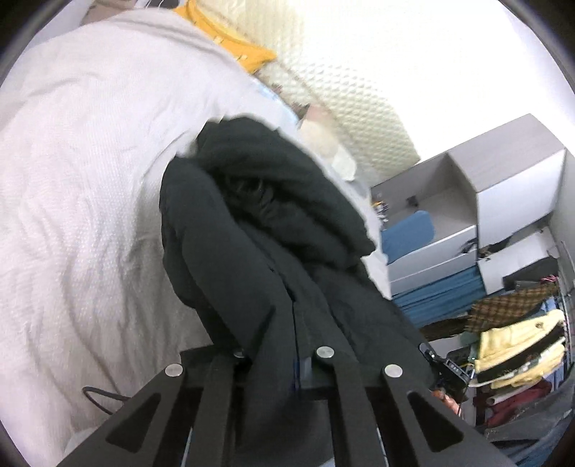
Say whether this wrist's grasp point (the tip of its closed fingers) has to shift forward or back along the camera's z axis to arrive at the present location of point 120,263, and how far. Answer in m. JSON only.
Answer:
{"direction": "forward", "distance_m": 0.089}

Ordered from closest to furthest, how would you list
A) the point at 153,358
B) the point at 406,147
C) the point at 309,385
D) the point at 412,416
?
the point at 412,416
the point at 309,385
the point at 153,358
the point at 406,147

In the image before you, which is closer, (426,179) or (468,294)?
(426,179)

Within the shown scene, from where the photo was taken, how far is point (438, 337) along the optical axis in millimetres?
1141

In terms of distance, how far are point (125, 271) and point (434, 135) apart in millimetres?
1834

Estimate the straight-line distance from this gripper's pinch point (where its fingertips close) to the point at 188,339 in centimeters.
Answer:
19.4

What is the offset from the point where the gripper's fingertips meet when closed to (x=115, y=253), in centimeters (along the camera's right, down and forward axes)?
(-21.0, -3.2, 8.7)

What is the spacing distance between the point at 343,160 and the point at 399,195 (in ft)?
2.649

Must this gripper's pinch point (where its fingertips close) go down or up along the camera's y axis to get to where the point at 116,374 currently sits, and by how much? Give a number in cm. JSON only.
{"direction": "down", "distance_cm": 10.1}

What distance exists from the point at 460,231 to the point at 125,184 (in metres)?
1.827

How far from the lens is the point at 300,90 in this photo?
0.994 m

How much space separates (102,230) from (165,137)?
23.3cm

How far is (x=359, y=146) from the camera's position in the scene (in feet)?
4.110

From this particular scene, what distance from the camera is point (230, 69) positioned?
1.981 feet

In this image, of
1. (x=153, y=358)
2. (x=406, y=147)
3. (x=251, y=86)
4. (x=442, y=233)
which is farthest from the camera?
(x=442, y=233)

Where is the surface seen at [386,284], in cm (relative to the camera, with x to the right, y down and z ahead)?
(51.3, 16.7, 101.9)

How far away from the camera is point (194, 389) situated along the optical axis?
6.5 centimetres

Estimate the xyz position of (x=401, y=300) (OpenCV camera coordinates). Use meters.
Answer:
(1.210, 0.513, 2.029)

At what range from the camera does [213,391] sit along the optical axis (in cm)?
6.1

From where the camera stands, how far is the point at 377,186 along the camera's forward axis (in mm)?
1541

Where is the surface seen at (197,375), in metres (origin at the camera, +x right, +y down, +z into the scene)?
(-0.034, 0.048, 0.071)

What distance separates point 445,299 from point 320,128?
6.372 feet

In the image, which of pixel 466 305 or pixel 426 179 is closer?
pixel 426 179

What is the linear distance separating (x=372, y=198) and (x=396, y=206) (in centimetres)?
27.5

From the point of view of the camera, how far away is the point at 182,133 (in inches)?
14.83

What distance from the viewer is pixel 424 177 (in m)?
1.424

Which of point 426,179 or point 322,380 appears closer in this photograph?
point 322,380
